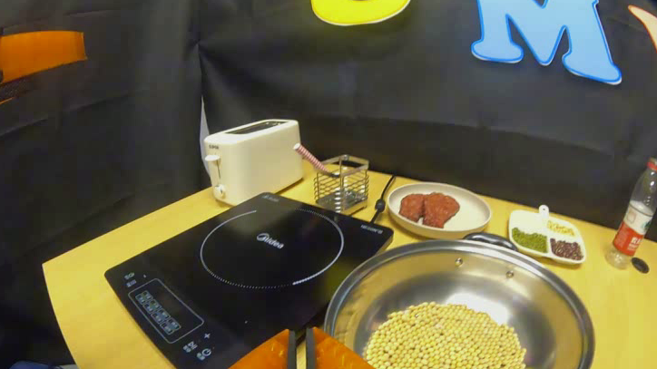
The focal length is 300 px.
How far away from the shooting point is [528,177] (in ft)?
1.796

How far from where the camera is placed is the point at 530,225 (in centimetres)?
46.6

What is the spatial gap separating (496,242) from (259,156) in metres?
0.449

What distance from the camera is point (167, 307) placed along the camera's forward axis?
239 mm

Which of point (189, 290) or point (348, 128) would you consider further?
point (348, 128)

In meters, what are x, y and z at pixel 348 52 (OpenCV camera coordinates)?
(0.058, -0.393, 0.693)

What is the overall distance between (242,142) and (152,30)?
35.43 inches

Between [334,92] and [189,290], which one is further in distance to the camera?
[334,92]

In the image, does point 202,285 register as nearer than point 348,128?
Yes

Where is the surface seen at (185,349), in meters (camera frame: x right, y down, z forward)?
(-0.122, 0.161, 0.193)

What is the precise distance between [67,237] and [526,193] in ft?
4.749

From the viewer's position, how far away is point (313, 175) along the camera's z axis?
2.439 feet

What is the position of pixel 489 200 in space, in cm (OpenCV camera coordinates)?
(37.1, 3.3, 59.9)

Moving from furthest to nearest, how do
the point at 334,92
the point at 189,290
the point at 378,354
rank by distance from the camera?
the point at 334,92
the point at 189,290
the point at 378,354

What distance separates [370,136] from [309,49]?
32.8cm

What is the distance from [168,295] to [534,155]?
711 mm

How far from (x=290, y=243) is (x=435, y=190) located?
38.5 cm

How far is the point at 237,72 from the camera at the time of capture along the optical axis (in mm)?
859

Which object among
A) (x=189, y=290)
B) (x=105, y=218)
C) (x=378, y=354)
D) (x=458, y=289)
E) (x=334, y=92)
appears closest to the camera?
(x=378, y=354)

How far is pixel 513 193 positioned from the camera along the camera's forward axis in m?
0.581

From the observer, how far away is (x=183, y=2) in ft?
2.617

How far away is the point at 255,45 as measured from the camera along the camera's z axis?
2.625 ft

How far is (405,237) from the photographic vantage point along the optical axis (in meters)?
0.490
